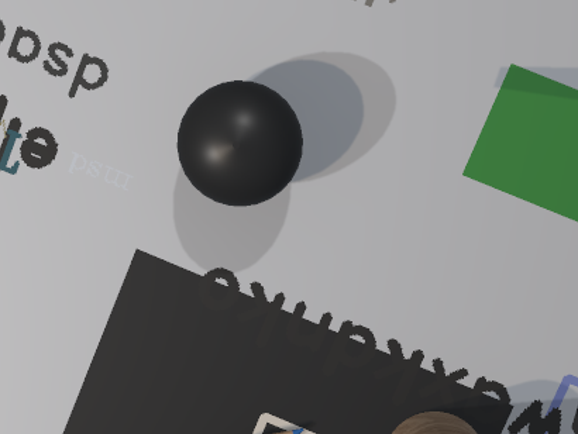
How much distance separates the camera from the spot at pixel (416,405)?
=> It's 29.4 cm away.
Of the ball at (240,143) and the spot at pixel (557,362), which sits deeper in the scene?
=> The spot at pixel (557,362) sits farther back.
